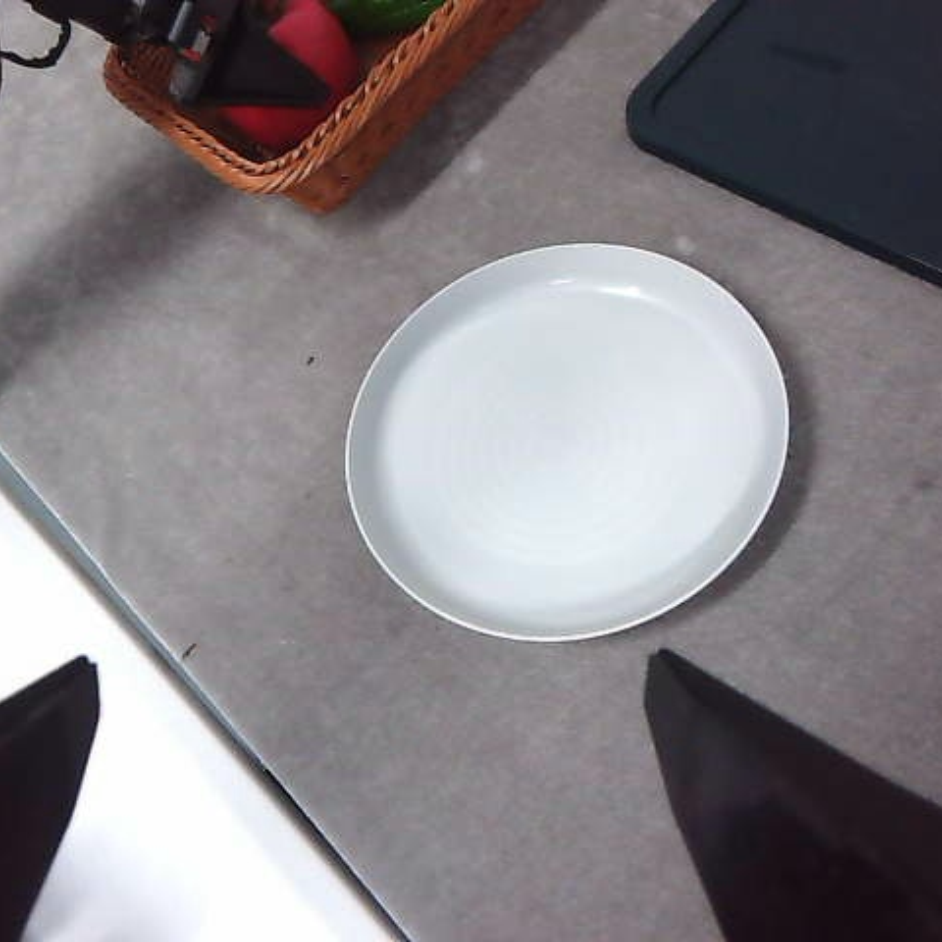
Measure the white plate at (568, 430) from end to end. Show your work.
Physical size: about 18.5 cm
Edges: (348, 442), (785, 442)
Apparent size = 785 - 348 = 437 px
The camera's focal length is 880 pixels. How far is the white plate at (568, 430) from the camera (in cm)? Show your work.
Depth = focal length * physical size / apparent size = 880 * 18.5 / 437 = 37.3 cm
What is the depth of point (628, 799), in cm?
32.6
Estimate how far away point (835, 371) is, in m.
0.36
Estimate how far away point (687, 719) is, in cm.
10.7
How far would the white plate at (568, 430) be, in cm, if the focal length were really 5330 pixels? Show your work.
Depth = focal length * physical size / apparent size = 5330 * 18.5 / 437 = 225.6 cm
